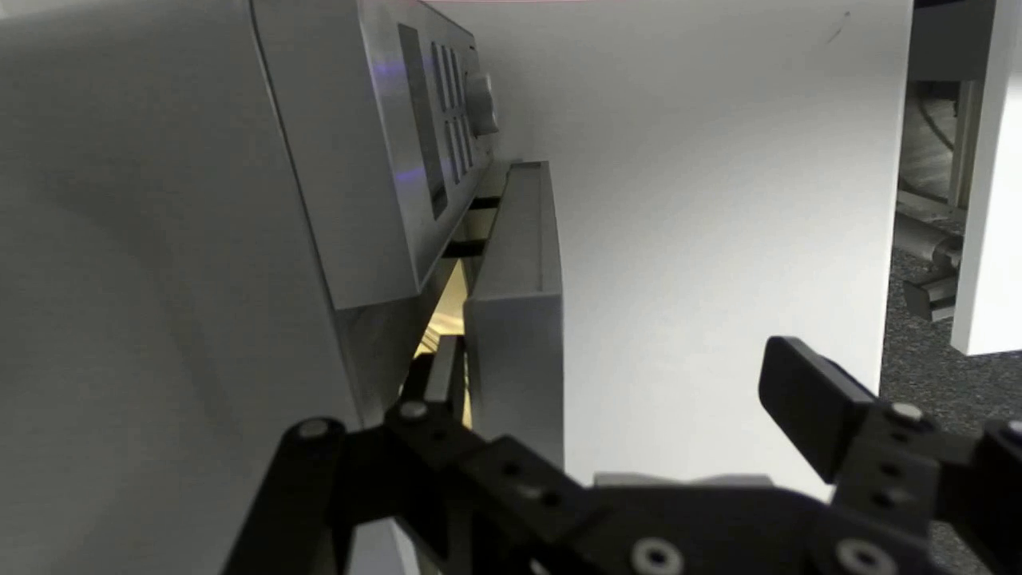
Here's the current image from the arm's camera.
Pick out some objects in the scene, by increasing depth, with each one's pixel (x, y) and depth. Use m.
- white panel: [724, 171], 0.372 m
- white panel: [988, 315], 0.559 m
- metal profile bar: [932, 297], 0.604 m
- metal profile bar: [971, 93], 0.711 m
- metal profile bar: [936, 205], 0.897 m

